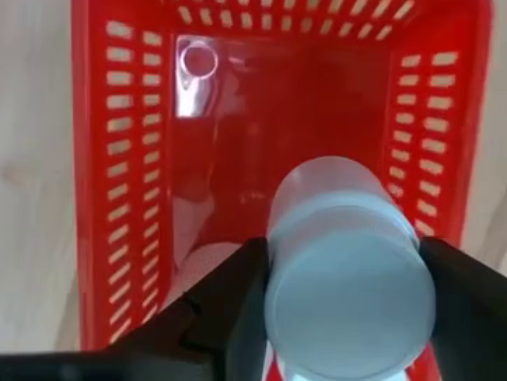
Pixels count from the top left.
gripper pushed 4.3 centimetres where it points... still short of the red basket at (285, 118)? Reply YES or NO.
YES
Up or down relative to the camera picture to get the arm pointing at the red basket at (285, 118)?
up
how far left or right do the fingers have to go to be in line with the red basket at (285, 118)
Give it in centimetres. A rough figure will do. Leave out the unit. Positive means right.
-2
